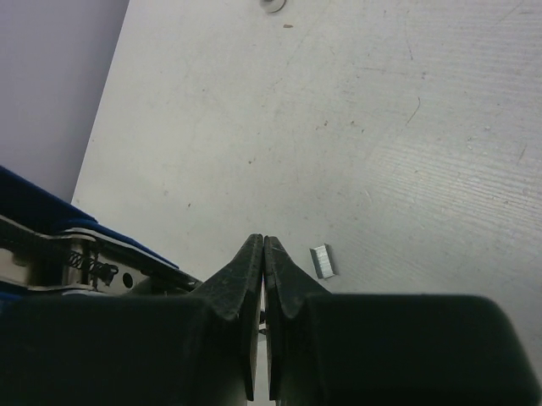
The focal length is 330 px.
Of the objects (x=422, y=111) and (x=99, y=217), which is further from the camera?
(x=99, y=217)

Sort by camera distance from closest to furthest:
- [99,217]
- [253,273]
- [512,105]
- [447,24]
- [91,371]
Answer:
[91,371]
[253,273]
[512,105]
[447,24]
[99,217]

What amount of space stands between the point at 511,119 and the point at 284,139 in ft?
0.541

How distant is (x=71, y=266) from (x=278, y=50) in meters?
0.260

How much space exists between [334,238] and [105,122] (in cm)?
47.6

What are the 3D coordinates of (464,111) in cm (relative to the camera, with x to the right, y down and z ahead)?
(12.0, -5.6, 20.3)

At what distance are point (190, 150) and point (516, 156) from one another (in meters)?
0.306

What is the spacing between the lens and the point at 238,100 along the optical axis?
34.2 cm

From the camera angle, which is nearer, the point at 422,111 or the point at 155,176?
the point at 422,111

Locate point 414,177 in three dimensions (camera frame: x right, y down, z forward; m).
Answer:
(0.095, -0.016, 0.217)

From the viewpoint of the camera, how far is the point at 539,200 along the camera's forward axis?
0.569 ft

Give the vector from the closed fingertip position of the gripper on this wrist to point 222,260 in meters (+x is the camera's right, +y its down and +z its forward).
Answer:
(-0.043, 0.038, 0.177)

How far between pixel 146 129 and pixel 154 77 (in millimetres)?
76

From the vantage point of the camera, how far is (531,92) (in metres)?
0.182

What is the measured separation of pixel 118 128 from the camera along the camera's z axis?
0.519 m

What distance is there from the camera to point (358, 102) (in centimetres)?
25.1

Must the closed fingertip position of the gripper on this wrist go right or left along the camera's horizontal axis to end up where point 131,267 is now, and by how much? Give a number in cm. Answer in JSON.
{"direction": "left", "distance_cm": 6.4}

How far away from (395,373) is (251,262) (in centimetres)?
8.1

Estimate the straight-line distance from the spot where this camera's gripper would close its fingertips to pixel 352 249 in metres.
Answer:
0.110

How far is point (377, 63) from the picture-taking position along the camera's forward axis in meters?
0.245

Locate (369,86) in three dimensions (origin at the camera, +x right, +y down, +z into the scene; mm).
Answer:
(75, -86, 247)

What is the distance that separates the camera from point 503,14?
196 mm

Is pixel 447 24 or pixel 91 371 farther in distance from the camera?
pixel 447 24

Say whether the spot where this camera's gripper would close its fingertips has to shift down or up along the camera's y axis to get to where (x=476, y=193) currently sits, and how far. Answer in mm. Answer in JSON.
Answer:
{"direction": "up", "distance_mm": 24}

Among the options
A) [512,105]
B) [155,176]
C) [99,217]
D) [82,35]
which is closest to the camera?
[512,105]

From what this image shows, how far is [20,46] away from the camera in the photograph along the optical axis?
21.06 inches

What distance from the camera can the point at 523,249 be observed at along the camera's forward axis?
0.175 meters
